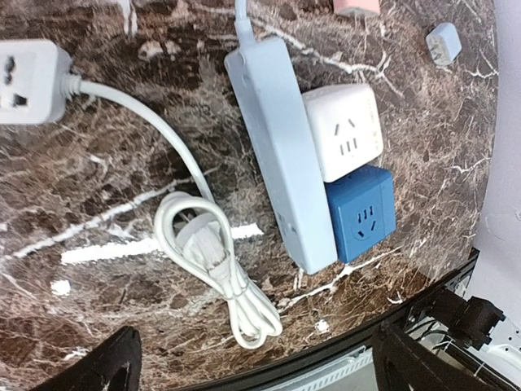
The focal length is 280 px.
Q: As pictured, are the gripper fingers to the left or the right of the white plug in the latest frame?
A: left
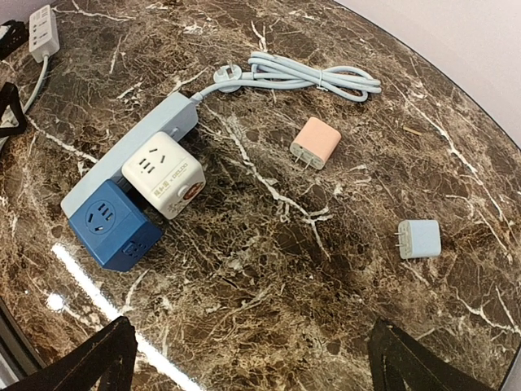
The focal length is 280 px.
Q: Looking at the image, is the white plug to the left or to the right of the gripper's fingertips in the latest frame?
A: left
